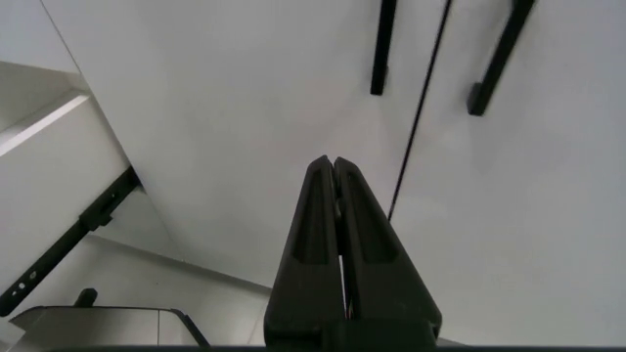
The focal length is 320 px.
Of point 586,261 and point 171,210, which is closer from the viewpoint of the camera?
point 586,261

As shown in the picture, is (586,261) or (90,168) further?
(90,168)

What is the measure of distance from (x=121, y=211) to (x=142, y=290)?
0.217 meters

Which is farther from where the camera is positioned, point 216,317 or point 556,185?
point 216,317

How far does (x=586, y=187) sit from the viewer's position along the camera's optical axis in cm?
28.5

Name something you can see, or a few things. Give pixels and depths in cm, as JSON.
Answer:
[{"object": "white cabinet door", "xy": [293, 127], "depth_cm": 33.3}]

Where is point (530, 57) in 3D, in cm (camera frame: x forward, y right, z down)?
(21.8, 15.2, -8.4)

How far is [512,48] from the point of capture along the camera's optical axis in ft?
0.640

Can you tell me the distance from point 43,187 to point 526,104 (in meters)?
0.519

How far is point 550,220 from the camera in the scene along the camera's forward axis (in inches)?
12.88

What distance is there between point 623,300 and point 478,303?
6.69 inches

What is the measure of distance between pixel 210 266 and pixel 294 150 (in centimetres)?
46.7

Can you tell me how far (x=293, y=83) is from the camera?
0.291m

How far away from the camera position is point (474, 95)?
0.240m

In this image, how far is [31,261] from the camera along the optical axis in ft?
1.278

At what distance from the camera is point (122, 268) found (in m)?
0.761

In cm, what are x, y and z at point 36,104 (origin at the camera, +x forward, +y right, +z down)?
(44.2, -38.5, -10.3)

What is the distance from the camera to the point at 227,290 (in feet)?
2.374
